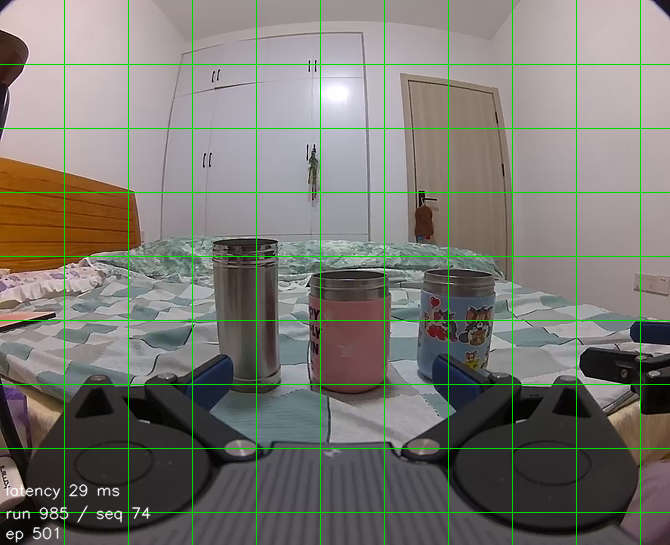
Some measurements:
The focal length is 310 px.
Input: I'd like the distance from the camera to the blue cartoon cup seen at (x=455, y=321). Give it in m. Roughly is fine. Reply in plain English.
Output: The z-distance from the camera to the blue cartoon cup seen at (x=455, y=321) is 0.3 metres.
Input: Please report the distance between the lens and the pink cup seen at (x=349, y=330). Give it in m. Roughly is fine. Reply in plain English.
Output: The depth of the pink cup seen at (x=349, y=330) is 0.3 metres.
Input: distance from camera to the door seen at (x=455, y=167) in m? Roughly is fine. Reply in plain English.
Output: From the viewpoint of this photo, the door seen at (x=455, y=167) is 2.3 metres away.
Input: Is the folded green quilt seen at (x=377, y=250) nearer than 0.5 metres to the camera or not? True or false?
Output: false
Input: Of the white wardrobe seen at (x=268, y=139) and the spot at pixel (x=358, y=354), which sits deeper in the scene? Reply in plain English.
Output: Checking the white wardrobe seen at (x=268, y=139) against the spot at pixel (x=358, y=354), the farther from the camera turns out to be the white wardrobe seen at (x=268, y=139).
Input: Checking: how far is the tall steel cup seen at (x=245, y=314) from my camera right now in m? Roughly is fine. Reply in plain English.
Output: From the lens, the tall steel cup seen at (x=245, y=314) is about 0.3 metres away.
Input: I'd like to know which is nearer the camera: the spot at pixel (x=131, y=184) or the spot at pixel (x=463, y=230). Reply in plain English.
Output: Measured from the camera, the closer of the spot at pixel (x=131, y=184) and the spot at pixel (x=463, y=230) is the spot at pixel (x=131, y=184).
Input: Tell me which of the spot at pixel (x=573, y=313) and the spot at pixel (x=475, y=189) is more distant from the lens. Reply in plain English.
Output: Of the spot at pixel (x=573, y=313) and the spot at pixel (x=475, y=189), the more distant from the viewpoint is the spot at pixel (x=475, y=189).
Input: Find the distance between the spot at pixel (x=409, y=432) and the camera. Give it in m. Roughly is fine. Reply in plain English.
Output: Seen from the camera, the spot at pixel (x=409, y=432) lies at a depth of 0.2 metres.
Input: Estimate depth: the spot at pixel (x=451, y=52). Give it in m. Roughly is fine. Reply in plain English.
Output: The depth of the spot at pixel (x=451, y=52) is 2.2 metres.
